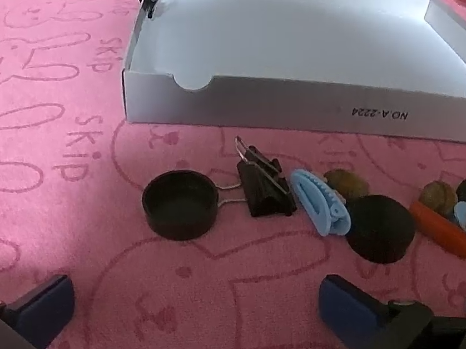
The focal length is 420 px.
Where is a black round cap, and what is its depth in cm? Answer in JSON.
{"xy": [181, 200], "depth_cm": 18.7}
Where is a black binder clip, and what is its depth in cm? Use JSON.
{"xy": [267, 193], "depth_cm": 18.6}
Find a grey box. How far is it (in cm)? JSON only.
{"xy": [236, 45], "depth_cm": 30.6}
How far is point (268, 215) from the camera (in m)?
0.192
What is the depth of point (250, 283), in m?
0.167
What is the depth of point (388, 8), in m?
0.386
